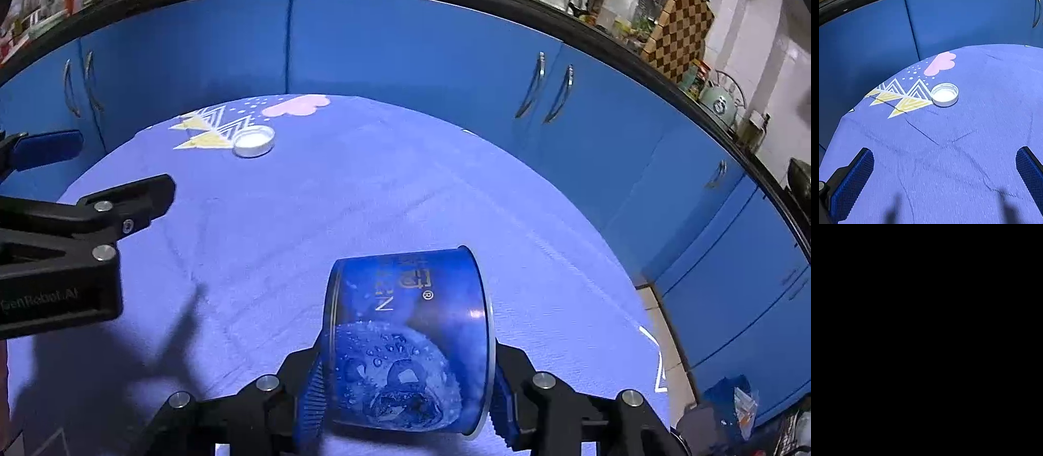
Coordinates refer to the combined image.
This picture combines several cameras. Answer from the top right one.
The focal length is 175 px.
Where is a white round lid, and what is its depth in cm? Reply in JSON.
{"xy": [945, 96], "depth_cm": 25.3}
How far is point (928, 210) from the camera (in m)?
0.15
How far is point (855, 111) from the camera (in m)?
0.26
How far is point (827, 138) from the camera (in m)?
0.42
